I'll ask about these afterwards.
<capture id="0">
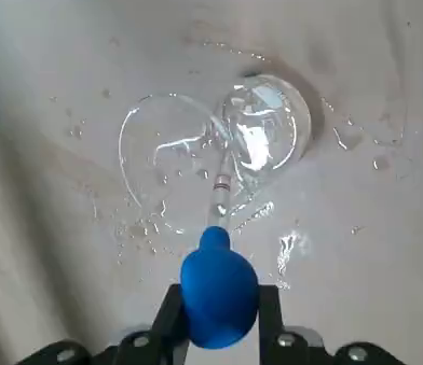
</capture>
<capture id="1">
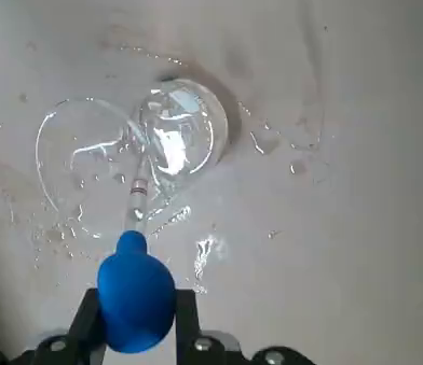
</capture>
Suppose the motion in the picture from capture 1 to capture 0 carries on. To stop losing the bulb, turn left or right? right
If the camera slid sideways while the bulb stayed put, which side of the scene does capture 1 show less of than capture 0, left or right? left
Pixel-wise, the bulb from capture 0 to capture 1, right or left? left
